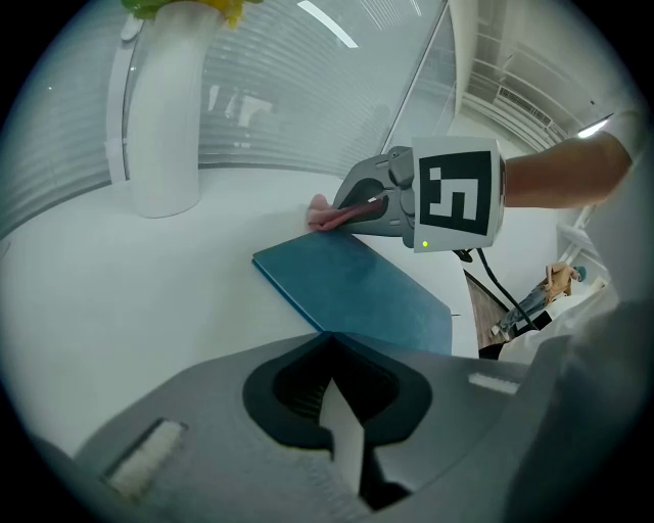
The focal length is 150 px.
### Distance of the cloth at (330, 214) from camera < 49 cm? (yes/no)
Yes.

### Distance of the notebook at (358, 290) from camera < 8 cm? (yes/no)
No.

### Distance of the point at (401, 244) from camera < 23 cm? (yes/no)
No.

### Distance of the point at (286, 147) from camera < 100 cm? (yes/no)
Yes.

